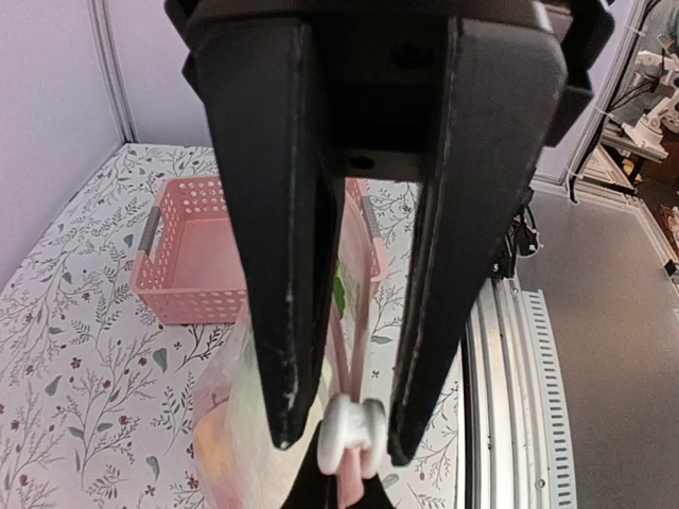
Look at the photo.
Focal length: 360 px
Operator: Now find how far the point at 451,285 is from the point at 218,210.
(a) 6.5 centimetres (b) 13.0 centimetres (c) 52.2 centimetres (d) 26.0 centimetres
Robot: c
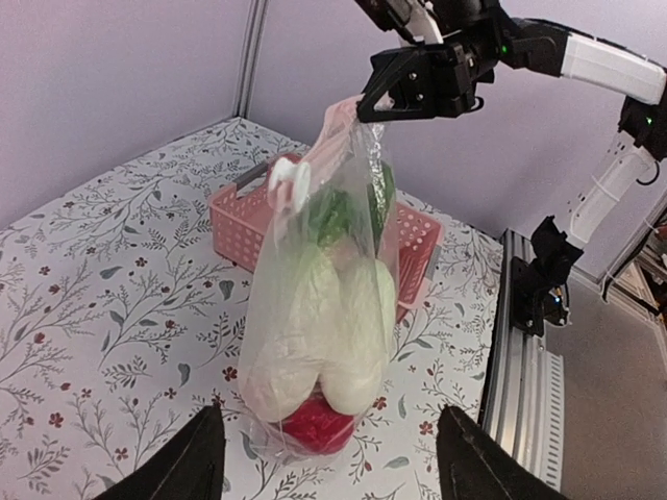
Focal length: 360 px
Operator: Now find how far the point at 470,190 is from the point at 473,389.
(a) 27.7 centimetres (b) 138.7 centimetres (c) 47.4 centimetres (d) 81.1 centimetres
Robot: c
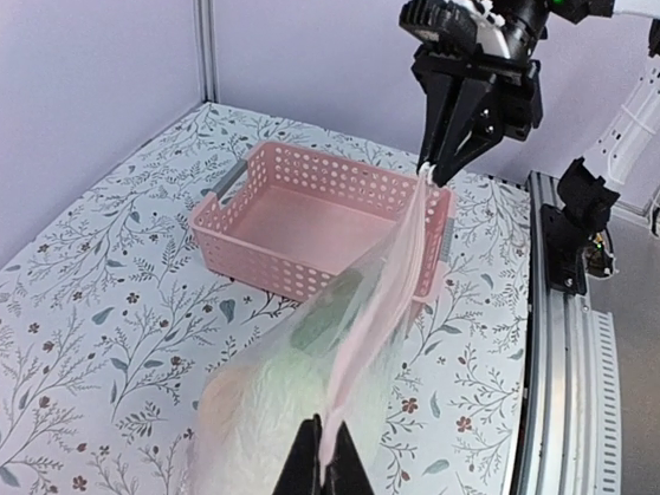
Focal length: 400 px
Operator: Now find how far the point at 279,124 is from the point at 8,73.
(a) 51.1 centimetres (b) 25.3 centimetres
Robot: a
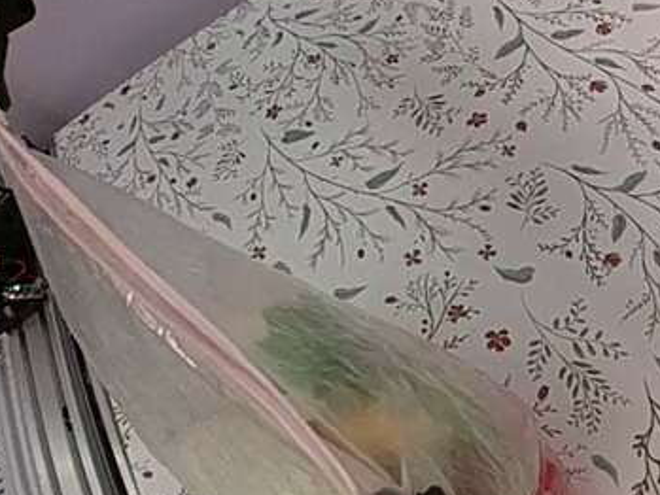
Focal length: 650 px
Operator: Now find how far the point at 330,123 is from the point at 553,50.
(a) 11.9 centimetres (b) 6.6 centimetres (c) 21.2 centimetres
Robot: c
